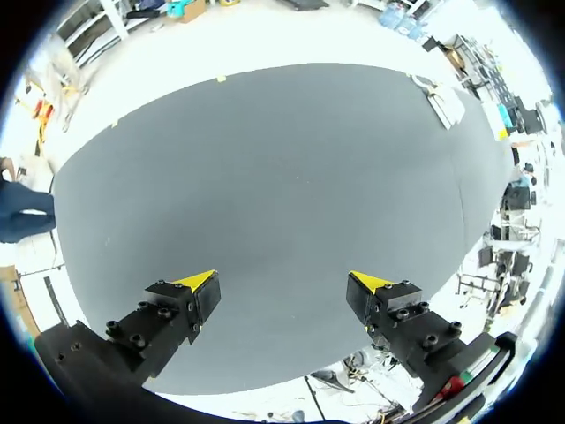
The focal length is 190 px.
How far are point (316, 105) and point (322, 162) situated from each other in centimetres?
12.3

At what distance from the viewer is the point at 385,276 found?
340 millimetres

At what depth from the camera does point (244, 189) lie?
0.304 metres

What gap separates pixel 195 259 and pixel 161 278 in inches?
3.37

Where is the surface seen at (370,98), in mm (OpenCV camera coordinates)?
(211, -268, 354)

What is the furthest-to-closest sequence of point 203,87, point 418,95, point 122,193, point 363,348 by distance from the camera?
point 418,95
point 363,348
point 203,87
point 122,193

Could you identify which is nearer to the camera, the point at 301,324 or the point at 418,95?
the point at 301,324

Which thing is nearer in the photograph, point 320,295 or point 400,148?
point 320,295

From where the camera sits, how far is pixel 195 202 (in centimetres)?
29.0

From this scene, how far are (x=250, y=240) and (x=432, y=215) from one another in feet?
1.471

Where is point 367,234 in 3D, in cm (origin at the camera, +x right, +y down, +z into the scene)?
(16.6, 4.7, 33.5)

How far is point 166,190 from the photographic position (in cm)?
28.2

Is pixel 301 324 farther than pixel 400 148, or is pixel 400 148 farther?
pixel 400 148

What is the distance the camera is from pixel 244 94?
309 mm

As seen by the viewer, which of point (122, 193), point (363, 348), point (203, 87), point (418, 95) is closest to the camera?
point (122, 193)

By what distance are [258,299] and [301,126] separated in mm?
321

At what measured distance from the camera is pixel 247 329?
292mm

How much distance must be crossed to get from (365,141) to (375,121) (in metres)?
0.072

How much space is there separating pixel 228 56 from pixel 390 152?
1.384 ft

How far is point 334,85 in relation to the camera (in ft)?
1.116

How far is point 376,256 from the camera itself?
33.7cm

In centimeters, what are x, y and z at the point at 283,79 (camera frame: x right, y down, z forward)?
(0.3, -27.3, 32.3)

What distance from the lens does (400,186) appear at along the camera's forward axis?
35.4cm
